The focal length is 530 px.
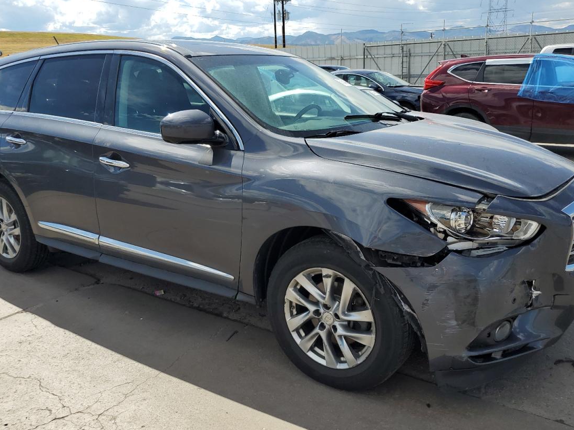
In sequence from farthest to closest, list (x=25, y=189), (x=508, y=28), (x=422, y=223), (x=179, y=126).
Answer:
(x=508, y=28)
(x=25, y=189)
(x=179, y=126)
(x=422, y=223)

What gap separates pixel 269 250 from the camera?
9.46ft

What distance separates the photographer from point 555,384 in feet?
9.14

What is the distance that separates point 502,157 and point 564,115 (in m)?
6.55

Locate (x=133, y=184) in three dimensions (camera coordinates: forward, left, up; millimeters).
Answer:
(3295, 956, 193)

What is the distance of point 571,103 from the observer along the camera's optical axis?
326 inches

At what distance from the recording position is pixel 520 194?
94.6 inches

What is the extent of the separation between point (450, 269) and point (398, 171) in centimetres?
51

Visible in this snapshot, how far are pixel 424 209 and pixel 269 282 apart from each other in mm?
942

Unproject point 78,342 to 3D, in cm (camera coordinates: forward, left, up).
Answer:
(338, 133, -81)

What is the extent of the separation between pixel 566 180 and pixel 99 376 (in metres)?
2.70

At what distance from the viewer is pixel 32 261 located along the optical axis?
14.4ft

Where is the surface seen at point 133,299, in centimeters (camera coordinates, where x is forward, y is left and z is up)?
(402, 116, -64)

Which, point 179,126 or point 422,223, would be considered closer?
point 422,223

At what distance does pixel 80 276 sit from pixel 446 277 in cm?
329

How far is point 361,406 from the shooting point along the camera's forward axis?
2.66m

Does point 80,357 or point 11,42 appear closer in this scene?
point 80,357

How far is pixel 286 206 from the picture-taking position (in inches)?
106

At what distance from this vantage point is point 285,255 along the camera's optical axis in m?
2.77

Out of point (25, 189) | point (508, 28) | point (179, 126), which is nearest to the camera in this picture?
point (179, 126)

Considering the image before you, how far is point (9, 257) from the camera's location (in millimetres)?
4468

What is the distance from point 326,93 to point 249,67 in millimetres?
551

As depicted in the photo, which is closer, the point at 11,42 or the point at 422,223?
the point at 422,223
